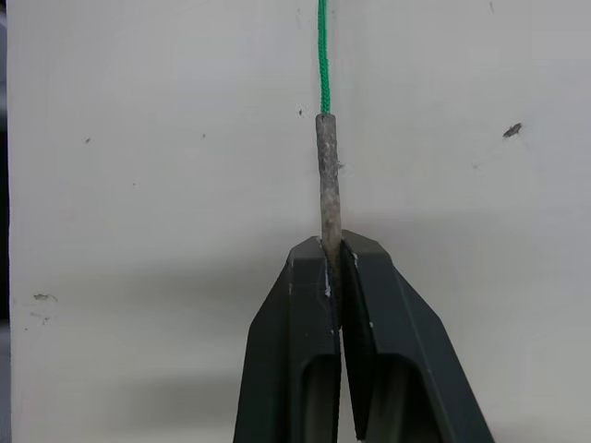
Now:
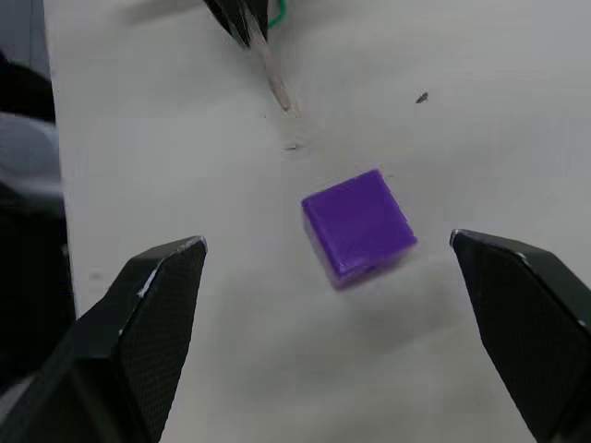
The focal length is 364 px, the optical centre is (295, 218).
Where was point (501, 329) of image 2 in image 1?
on the gripper
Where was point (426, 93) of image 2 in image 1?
[519, 125]
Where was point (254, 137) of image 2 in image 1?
[273, 132]
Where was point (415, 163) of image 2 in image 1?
[481, 224]
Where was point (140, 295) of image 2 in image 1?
on the gripper
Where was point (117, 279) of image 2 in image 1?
on the gripper
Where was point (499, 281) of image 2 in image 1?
on the gripper
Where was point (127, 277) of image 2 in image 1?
on the gripper
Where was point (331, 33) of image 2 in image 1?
out of view
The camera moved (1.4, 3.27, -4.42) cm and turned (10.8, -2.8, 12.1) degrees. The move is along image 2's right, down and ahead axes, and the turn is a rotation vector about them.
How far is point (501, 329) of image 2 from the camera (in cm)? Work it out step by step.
Match in image 1: it moves with the camera, so can't triangulate
Depth by eye: about 7.8 cm
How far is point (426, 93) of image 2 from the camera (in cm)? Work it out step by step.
Match in image 1: (519, 125)
Lens distortion: small
Without the rotation = (519, 125) rotated by (-10.8, 2.8, -12.1) degrees = (517, 148)
Shift in x = 517 - 426 = 91 px
Pixels from centre = 517 - 295 = 222 px
Depth = (focal length * move right - pixels from centre * move ahead) / shift = (364 * 1.4 - 222 * (-4.42)) / 91 = (509.6 - (-981.24)) / 91 = 1490.84 / 91 = 16.4 cm
